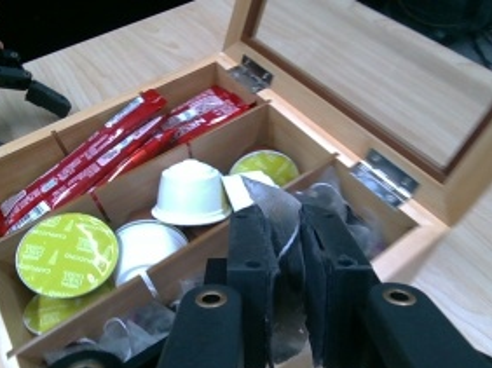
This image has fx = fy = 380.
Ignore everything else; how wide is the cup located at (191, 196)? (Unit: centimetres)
4.5 cm
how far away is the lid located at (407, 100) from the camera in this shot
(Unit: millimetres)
233 mm
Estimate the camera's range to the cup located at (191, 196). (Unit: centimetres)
23.4 cm
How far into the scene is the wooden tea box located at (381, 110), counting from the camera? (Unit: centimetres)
24.2 cm
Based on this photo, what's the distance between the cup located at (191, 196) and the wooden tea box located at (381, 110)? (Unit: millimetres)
133 mm
